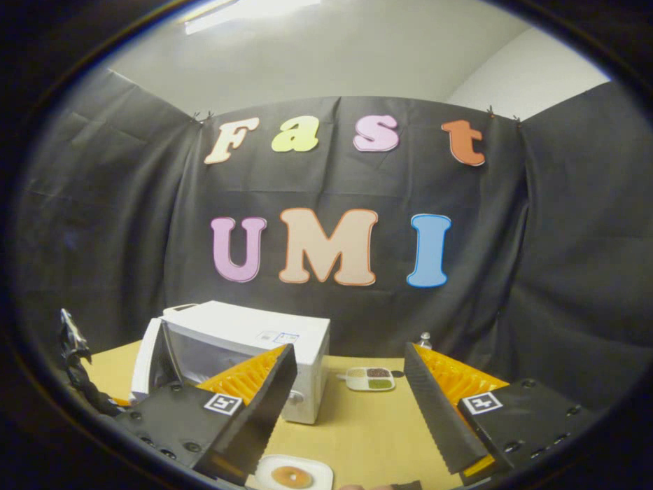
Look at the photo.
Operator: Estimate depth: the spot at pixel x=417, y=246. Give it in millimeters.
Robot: 767 millimeters
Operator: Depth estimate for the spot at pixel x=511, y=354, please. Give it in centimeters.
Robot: 53.1 centimeters
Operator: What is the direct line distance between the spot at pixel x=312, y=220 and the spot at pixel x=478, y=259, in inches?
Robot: 25.8 inches
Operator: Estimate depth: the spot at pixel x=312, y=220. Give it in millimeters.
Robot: 859 millimeters
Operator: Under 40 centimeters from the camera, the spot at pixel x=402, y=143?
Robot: no
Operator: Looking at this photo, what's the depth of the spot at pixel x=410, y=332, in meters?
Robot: 0.755 meters
